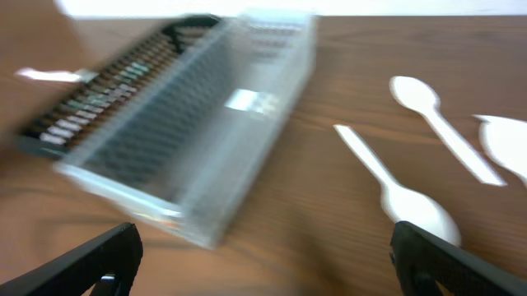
Operator: Compared with the jaws, is the white utensil handle at (x=471, y=159) on the left or the right? Answer in a sentence.
Robot: Relative to my fingers, the white utensil handle at (x=471, y=159) is on my right.
Operator: Project the fingertip-to-white utensil handle at (x=471, y=159) vector onto the approach axis: how long is it? Answer in a sentence.
Robot: Along where the gripper points, the separation between its tips and the white utensil handle at (x=471, y=159) is 16.6 cm.
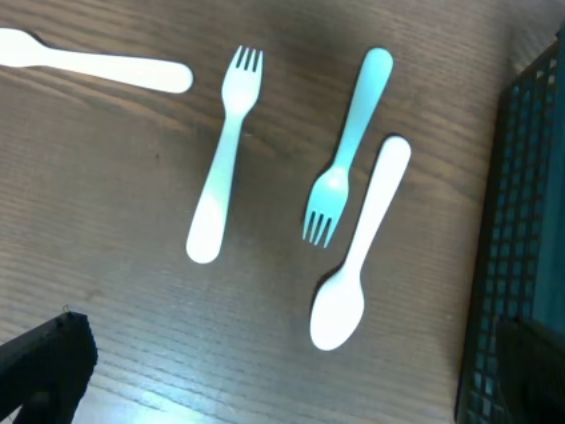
Operator: Compared with the jaws, is the white fork at (x=3, y=46) on the left or the right? Answer in a sentence.
Robot: Relative to my fingers, the white fork at (x=3, y=46) is on my left.
Operator: Project the fingertip-to-white fork at (x=3, y=46) vector onto the approach axis: how long is it? Answer in a sentence.
Robot: Along where the gripper points, the separation between its tips and the white fork at (x=3, y=46) is 23.8 cm.
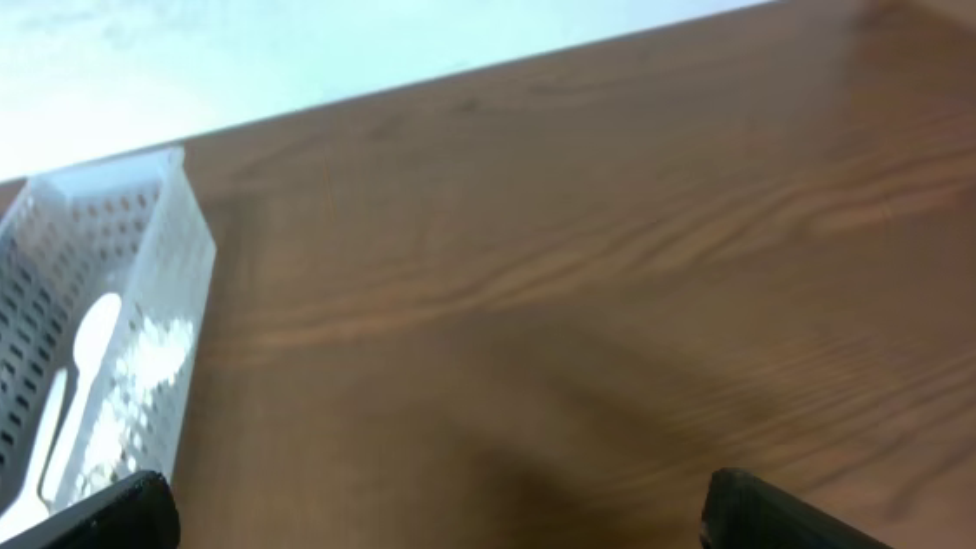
Operator: Compared with the jaws, is the white spoon at (x=96, y=327) on the left or the right? Answer in a sentence.
Robot: Relative to my fingers, the white spoon at (x=96, y=327) is on my left.
Operator: Project the fingertip-to-white spoon at (x=96, y=327) vector onto the approach axis: how long is it? Answer in a sentence.
Robot: Along where the gripper points, the separation between its tips and the white spoon at (x=96, y=327) is 30.3 cm.
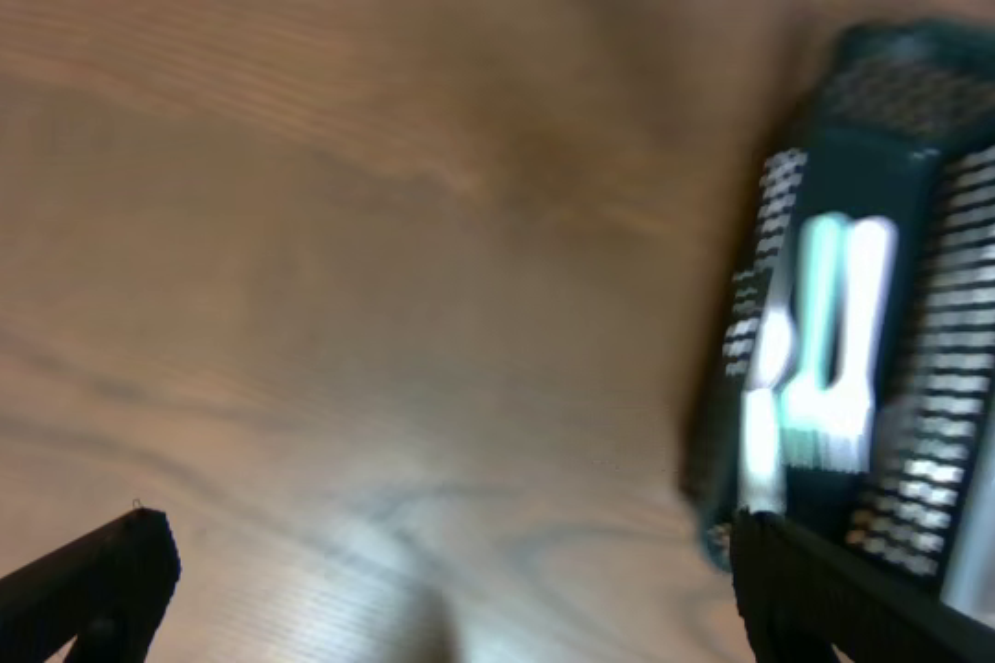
Operator: Compared with the jaws, is the green handle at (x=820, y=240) on the left or the right? Answer in a sentence.
Robot: Relative to my fingers, the green handle is on my right.
Operator: Project the fingertip-to-green handle vector onto the approach axis: how long is it? Answer in a sentence.
Robot: Along where the gripper points, the separation between its tips and the green handle is 29.6 cm.
